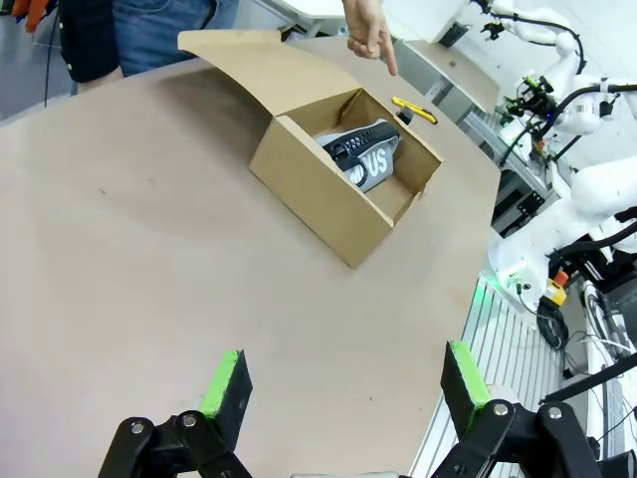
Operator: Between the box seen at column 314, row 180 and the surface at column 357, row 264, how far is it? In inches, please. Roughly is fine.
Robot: 4 in.
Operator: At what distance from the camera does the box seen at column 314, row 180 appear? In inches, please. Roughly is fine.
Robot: 16 in.
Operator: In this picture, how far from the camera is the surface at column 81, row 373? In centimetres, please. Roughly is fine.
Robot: 23 cm.
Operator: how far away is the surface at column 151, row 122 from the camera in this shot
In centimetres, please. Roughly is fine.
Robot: 41 cm.
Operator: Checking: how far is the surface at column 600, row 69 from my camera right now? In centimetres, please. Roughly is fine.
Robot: 207 cm.
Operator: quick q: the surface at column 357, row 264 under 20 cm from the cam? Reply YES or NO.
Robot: NO.
